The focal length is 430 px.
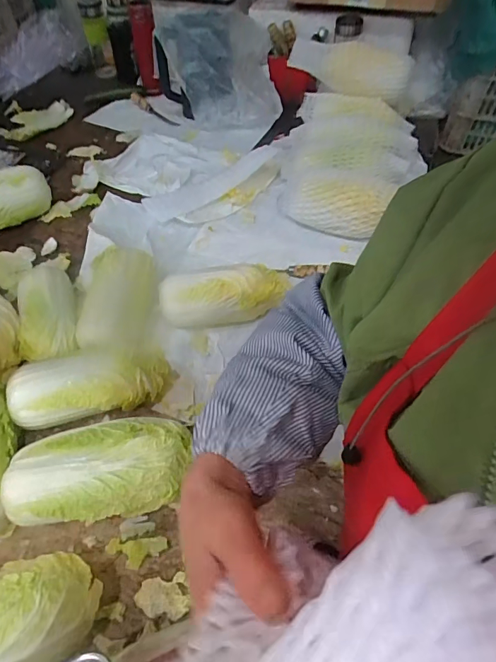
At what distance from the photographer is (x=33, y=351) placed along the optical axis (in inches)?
23.45

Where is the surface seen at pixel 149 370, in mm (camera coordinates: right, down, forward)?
(-133, 54, 573)

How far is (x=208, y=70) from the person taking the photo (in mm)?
1003

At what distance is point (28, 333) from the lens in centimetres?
60.2

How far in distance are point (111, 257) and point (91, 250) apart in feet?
0.43

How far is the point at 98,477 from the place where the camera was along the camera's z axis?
0.44 metres

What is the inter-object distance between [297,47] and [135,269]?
0.66m

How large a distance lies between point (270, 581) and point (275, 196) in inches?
33.57

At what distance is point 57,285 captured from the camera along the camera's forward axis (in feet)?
2.10

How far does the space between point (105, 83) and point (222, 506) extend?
162.8cm

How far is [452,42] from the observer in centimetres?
114.8

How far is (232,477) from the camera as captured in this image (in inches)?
11.67

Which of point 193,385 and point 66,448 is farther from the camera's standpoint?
point 193,385

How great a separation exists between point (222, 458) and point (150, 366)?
12.20 inches

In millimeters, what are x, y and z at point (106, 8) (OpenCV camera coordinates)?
(-385, -877, 1155)

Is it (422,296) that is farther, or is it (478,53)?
(478,53)

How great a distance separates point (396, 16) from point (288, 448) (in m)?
1.19

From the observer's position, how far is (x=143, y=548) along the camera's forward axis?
0.47 m

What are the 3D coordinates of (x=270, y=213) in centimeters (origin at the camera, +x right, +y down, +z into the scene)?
(4.7, -24.6, 89.0)

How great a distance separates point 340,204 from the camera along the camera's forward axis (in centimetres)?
77.6

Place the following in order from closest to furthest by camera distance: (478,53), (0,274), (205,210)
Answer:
(0,274), (205,210), (478,53)

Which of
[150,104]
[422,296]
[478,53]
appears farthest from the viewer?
[150,104]
